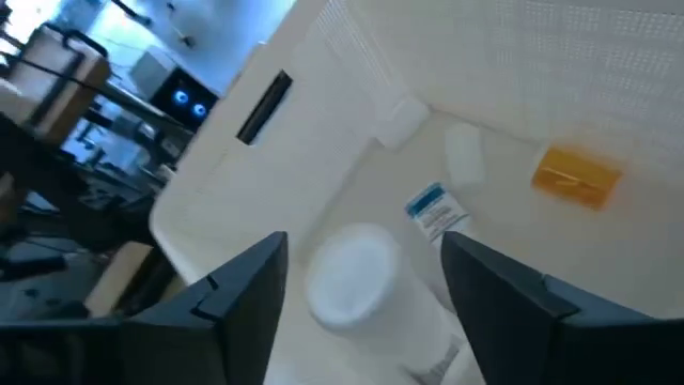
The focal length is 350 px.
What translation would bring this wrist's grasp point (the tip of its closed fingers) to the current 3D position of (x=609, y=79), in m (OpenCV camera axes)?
(0.183, -0.100, 0.138)

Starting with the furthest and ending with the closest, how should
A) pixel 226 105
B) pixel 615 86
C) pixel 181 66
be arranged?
pixel 181 66 → pixel 226 105 → pixel 615 86

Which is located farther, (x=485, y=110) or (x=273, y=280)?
(x=485, y=110)

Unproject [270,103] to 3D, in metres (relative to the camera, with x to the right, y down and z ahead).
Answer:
(-0.068, -0.088, 0.343)

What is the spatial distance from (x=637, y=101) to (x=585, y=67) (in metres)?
0.04

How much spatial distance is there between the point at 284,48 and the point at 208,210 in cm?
17.2

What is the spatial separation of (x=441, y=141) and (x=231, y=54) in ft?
7.74

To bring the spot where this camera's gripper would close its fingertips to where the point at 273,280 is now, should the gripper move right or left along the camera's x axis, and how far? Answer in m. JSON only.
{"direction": "left", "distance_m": 0.027}

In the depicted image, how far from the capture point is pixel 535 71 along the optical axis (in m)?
0.28

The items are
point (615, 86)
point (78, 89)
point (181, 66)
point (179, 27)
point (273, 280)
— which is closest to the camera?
point (273, 280)

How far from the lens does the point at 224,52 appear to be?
2.46m

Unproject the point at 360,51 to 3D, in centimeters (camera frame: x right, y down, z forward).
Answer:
(2.3, -15.5, 38.4)

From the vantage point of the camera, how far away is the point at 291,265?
43.2cm

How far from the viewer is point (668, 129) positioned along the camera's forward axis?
0.836 ft

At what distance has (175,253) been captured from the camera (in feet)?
0.91

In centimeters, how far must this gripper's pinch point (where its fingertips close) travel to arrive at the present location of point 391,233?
31.0

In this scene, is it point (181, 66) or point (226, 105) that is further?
point (181, 66)

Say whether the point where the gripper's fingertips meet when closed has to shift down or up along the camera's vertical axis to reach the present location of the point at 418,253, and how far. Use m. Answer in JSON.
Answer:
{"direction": "down", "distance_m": 0.050}

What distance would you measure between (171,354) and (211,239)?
31.4 cm

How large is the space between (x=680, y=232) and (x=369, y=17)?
1.114 ft

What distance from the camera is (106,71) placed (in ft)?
4.54

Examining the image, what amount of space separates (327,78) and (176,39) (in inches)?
120.46

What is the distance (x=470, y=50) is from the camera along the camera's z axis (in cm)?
31.1

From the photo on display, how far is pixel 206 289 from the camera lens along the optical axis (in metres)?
0.07

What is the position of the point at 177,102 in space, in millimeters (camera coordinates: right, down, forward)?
(-822, -458, 1759)

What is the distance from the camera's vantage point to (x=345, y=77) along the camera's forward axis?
0.39 metres

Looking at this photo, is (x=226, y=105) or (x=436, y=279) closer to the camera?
(x=226, y=105)
